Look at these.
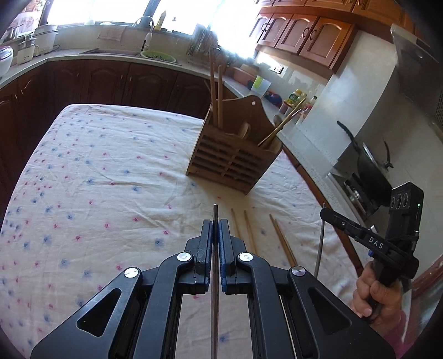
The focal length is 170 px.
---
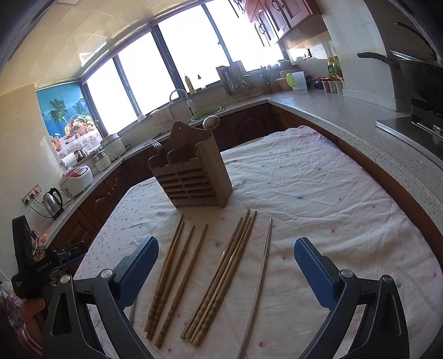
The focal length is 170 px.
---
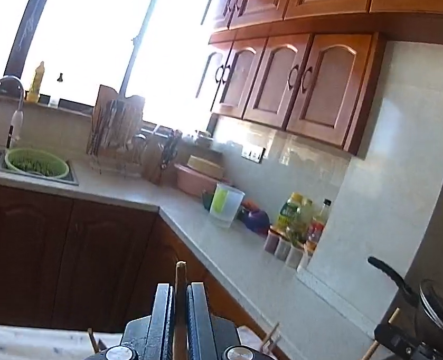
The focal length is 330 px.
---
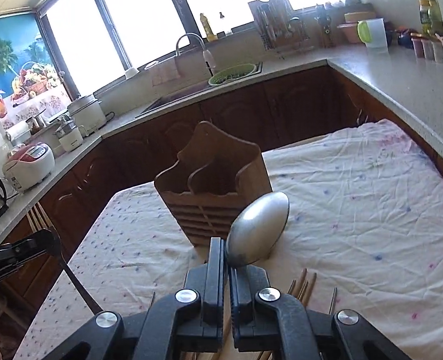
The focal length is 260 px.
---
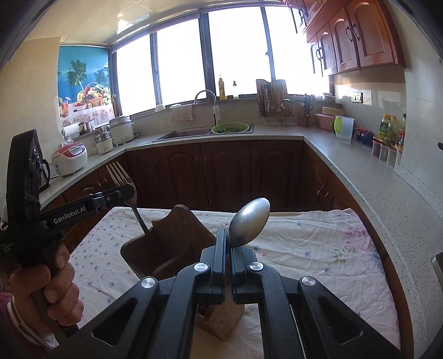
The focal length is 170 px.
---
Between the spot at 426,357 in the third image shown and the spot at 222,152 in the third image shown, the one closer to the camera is the spot at 426,357 in the third image shown.
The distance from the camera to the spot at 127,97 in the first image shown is 1.031 meters.
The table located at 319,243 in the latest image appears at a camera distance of 0.318 meters.
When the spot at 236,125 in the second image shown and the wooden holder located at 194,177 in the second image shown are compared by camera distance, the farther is the spot at 236,125 in the second image shown.
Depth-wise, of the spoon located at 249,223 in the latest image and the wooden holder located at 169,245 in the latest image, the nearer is the spoon.
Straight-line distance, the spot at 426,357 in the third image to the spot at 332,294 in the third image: 0.826 meters.
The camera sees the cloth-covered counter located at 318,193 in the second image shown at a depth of 0.274 meters.
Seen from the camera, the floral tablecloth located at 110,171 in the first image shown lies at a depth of 0.264 meters.
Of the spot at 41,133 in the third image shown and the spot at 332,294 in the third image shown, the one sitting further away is the spot at 41,133 in the third image shown.
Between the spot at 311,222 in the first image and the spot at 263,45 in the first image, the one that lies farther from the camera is the spot at 263,45 in the first image.
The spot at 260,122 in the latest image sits 1.493 meters from the camera.
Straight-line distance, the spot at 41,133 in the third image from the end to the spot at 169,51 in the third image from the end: 0.948 meters.
